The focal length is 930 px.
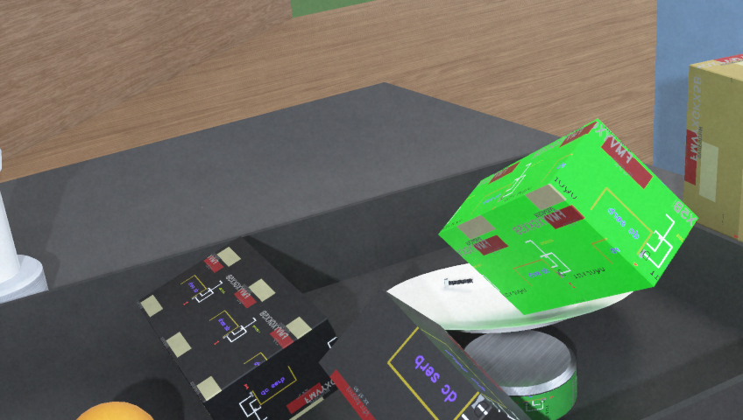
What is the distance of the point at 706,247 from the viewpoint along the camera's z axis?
2.446 ft

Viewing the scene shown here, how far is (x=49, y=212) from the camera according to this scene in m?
1.12

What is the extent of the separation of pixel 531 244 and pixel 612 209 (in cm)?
7.4

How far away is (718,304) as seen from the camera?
751 millimetres

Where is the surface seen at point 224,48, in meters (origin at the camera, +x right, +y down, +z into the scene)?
(-0.752, -0.828, 4.770)

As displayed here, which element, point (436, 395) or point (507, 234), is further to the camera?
point (507, 234)

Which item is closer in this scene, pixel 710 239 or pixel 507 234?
pixel 507 234

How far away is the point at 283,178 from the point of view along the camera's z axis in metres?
1.15

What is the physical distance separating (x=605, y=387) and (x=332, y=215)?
0.963ft

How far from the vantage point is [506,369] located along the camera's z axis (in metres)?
0.65

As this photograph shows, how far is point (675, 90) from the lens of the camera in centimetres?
229.5

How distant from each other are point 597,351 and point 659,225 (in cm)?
17.8

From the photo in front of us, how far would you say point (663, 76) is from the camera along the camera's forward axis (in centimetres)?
231.3

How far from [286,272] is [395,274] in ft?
0.34

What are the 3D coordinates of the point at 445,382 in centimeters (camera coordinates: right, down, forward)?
(4.3, 10.0, 54.0)

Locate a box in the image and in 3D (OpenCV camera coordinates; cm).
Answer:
(244,336), at (-9.0, 9.0, 65.9)

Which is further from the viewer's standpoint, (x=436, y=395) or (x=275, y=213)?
(x=275, y=213)

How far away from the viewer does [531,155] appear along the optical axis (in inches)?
25.76
